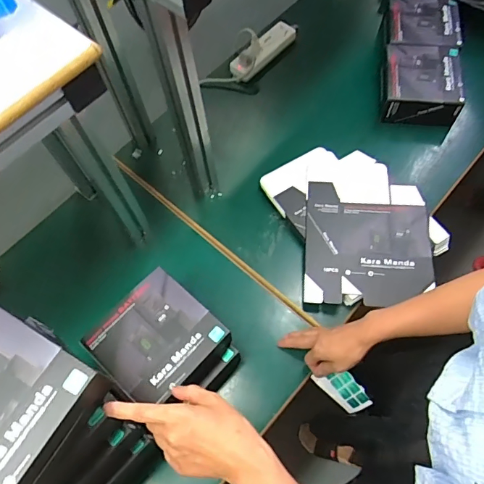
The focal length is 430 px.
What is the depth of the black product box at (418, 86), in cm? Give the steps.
Opposite edges: (381, 85), (463, 85)
Real size ~ 17.8 cm
Apparent size = 463 - 381 = 82 px
Depth = focal length * real size / apparent size = 430 * 17.8 / 82 = 93.3 cm
